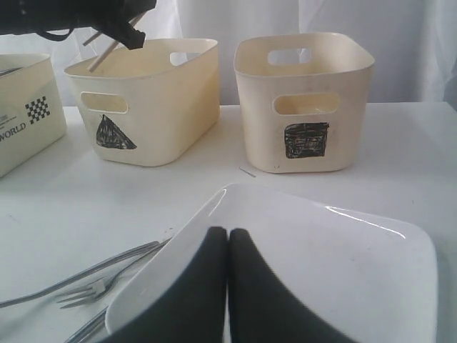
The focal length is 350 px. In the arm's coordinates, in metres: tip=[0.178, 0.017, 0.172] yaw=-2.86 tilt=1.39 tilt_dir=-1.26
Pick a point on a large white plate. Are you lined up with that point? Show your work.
Large white plate: at (343, 271)
Where the gripper would land if it went straight down: below the image
Gap right in the image ~ 0.089 m
Gap up in the image ~ 0.147 m
Image right, in the arm's axes = (cos(yaw), sin(yaw)) = (cos(-2.86), sin(-2.86)) = (-0.961, -0.278)
Image up, in the arm's axes = (-sin(yaw), cos(yaw)) = (0.278, -0.961)
Move = gap right * image right + gap up * image up = 0.089 * (-0.961, -0.278) + 0.147 * (0.278, -0.961) = (-0.045, -0.166) m
Target = tip + move = (0.178, 0.017) + (-0.045, -0.166) = (0.133, -0.149) m
Length of the move = sqrt((-0.045)**2 + (-0.166)**2) = 0.172 m
Lined up (within 0.02 m)? 0.172 >= 0.02, so no
